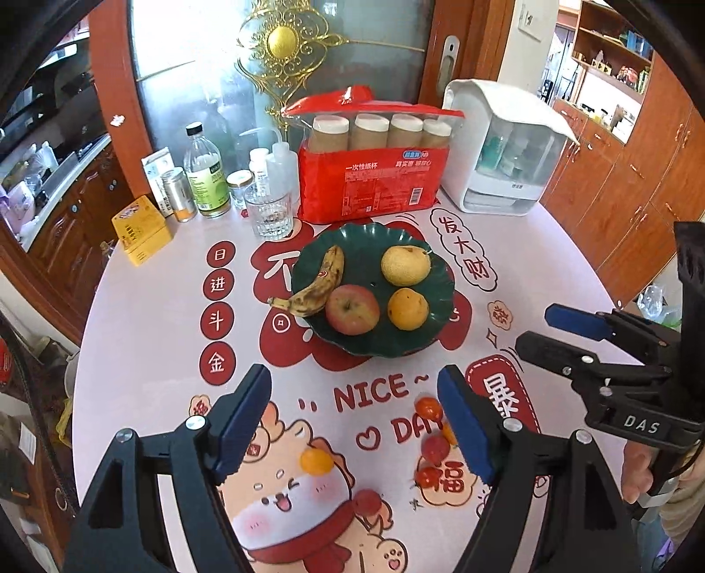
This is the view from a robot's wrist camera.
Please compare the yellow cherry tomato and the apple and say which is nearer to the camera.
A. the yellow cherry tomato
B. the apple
A
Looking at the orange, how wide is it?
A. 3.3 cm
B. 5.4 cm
B
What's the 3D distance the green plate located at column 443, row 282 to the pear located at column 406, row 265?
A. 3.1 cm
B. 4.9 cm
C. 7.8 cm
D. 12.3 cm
C
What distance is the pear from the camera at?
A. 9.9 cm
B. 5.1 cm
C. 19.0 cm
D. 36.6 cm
D
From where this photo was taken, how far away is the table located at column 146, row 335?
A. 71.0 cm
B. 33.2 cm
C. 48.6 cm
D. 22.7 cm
B
